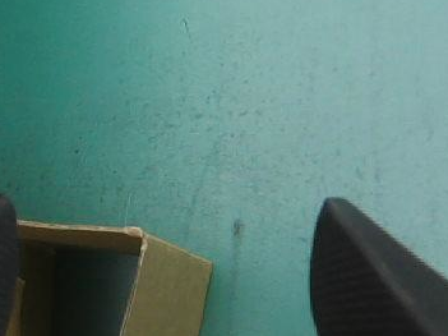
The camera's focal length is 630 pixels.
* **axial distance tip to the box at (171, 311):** 15.5 centimetres.
